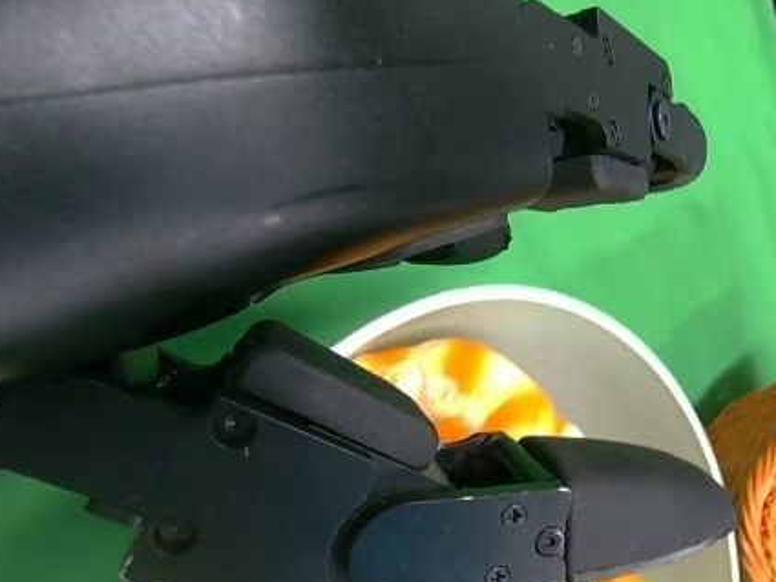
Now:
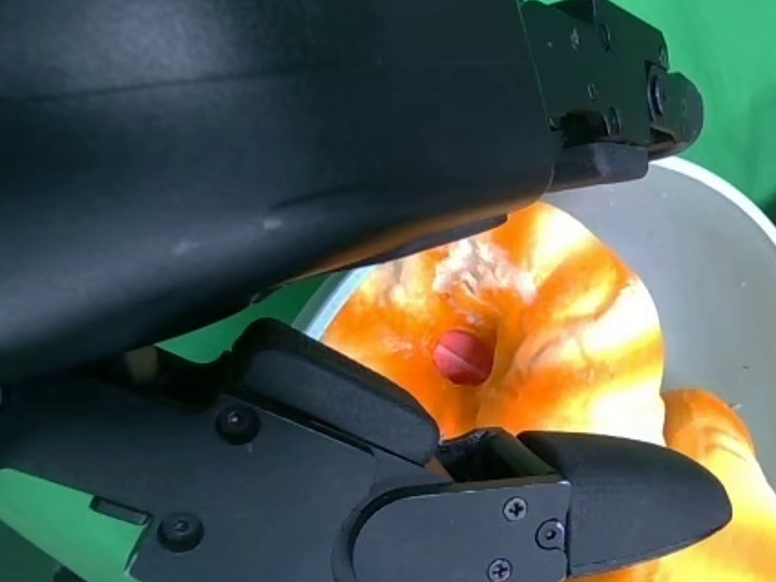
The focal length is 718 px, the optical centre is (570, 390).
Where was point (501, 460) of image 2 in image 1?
on the gripper
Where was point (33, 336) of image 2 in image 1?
on the gripper
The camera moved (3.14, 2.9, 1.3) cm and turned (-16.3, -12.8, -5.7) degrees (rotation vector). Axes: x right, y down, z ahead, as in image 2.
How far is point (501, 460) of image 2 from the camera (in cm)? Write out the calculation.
In image 1: it moves with the camera, so can't triangulate
Depth ≈ 11.8 cm
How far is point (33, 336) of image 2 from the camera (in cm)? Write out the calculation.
In image 1: it moves with the camera, so can't triangulate
Depth ≈ 5.5 cm
